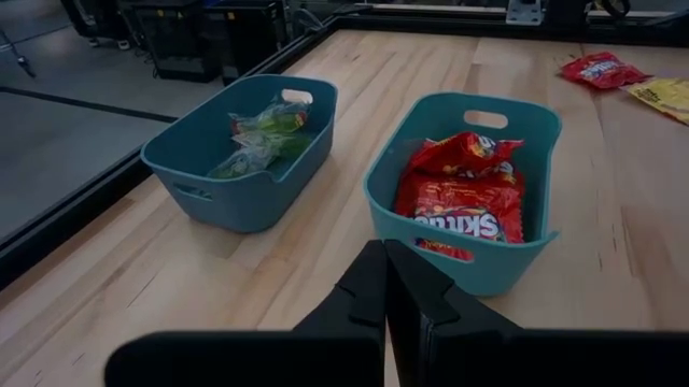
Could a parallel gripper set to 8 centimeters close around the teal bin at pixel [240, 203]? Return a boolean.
false
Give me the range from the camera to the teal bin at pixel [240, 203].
Seen from the camera, the teal bin at pixel [240, 203] lies at a depth of 22.8 centimeters.
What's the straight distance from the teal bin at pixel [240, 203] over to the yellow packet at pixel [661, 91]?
Taking depth into account, the teal bin at pixel [240, 203] and the yellow packet at pixel [661, 91] are 44.8 centimeters apart.
